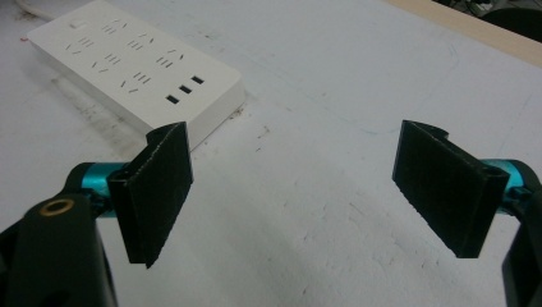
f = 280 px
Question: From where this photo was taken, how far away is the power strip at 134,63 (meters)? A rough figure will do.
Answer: Close to 0.25 meters.

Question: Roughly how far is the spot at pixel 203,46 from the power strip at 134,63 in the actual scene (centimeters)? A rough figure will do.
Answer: I'd say 8 centimeters.

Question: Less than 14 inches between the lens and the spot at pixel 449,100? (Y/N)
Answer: Y

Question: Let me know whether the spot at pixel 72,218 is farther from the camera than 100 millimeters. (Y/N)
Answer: N

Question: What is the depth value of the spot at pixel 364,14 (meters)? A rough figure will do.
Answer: Around 0.34 meters.

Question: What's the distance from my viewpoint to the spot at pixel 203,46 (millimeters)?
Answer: About 305 millimeters from the camera.

